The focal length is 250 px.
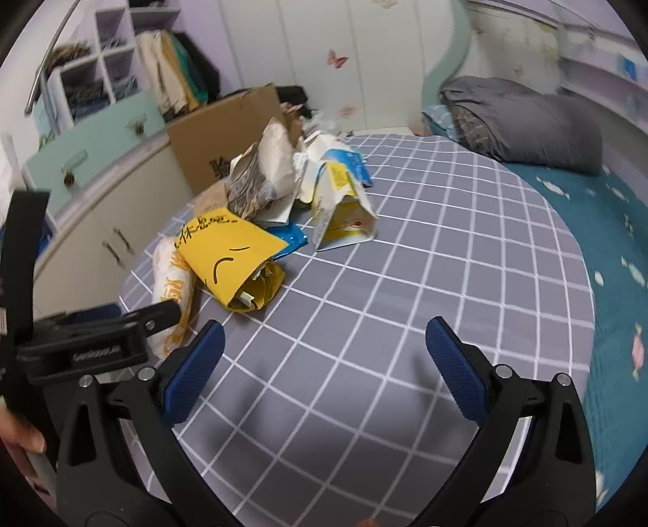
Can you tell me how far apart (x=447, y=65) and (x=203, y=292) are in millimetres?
1648

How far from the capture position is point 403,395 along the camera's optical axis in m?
0.127

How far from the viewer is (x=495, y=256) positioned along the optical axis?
18.5 centimetres

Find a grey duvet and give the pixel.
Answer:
(523,118)

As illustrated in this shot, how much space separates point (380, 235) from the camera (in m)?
0.239

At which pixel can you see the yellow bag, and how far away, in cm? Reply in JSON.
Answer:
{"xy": [231, 256], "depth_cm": 17.6}

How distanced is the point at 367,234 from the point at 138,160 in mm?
1008

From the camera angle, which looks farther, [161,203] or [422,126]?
[422,126]

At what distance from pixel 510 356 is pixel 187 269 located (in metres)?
0.267

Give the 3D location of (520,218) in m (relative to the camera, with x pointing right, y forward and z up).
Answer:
(0.212, 0.209, 0.034)

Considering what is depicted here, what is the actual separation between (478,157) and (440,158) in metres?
0.067

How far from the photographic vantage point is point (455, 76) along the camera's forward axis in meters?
1.094

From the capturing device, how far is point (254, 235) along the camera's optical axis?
0.192 meters

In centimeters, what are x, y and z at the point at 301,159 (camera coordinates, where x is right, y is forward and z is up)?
(-2.9, 29.2, 11.2)

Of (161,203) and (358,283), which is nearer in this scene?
(358,283)

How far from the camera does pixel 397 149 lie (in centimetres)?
38.2

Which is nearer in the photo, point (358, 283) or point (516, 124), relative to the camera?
point (358, 283)

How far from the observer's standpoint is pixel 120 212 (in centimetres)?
67.5

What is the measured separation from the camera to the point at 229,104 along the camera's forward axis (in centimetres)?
76.9
